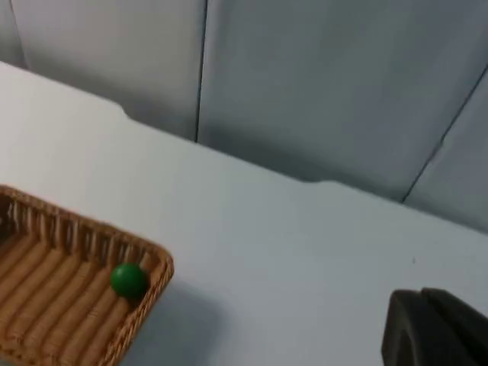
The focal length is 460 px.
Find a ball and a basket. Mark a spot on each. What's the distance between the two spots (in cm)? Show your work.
Ball: pixel (128, 280), depth: about 57.1 cm
Basket: pixel (85, 223), depth: about 59.3 cm
Difference in the image plane: about 9.2 cm
Depth difference = 59.3 - 57.1 = 2.2 cm
Total distance = sqrt(difference in the image plane^2 + depth difference^2) = sqrt(9.2^2 + 2.2^2) = 9.5 cm
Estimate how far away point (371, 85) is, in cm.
70.0
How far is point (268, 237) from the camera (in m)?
0.713
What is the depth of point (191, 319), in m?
0.603
